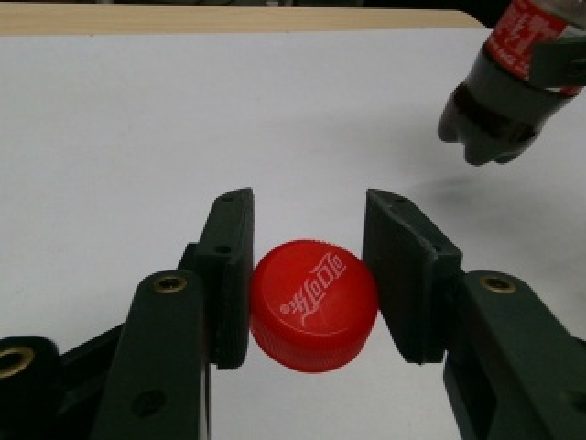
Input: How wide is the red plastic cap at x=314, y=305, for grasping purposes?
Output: Maybe 2.9cm.
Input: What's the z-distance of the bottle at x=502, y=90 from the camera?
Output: It's 24.5cm away.
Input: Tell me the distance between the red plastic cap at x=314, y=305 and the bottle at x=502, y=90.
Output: Close to 22.5cm.
